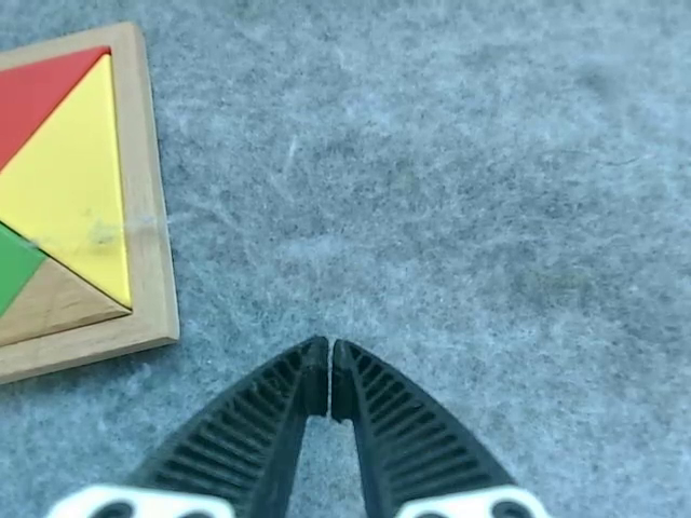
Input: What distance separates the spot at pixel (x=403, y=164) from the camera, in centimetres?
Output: Roughly 16.2 centimetres
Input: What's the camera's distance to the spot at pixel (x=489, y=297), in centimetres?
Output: Roughly 14.9 centimetres
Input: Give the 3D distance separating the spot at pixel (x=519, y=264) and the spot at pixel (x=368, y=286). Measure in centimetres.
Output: Roughly 4.7 centimetres
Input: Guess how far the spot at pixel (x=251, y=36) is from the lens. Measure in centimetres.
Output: Roughly 18.2 centimetres
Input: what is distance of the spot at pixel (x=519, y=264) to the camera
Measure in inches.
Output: Roughly 5.9 inches
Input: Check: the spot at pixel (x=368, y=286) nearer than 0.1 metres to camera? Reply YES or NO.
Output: NO
